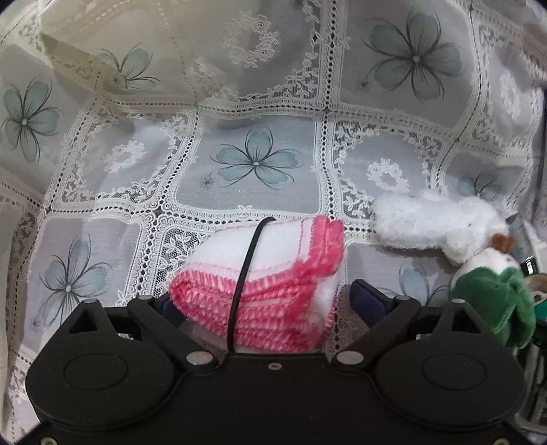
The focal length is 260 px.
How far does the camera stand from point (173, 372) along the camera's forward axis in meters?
0.05

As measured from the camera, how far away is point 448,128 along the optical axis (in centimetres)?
17.5

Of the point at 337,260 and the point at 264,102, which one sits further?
the point at 264,102

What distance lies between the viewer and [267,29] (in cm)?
14.5

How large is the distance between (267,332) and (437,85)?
205 millimetres

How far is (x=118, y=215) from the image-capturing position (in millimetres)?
163

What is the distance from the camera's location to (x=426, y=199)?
171 millimetres

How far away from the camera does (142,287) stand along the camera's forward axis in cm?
13.9

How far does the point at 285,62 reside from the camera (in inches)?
6.62

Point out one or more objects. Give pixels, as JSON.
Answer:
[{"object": "lace tablecloth", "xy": [256, 86]}]

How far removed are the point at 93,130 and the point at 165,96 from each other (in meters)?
0.08

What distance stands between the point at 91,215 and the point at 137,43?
14.0 cm

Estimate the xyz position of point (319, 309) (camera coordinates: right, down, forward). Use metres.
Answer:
(0.018, 0.036, 0.097)

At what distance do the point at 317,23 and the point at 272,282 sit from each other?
0.17 m

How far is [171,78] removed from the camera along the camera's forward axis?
0.18m

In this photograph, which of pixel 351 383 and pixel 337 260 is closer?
pixel 351 383

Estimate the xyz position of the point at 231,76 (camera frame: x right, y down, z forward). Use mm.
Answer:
(-36, -121, 183)

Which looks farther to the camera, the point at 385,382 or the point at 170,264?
the point at 170,264
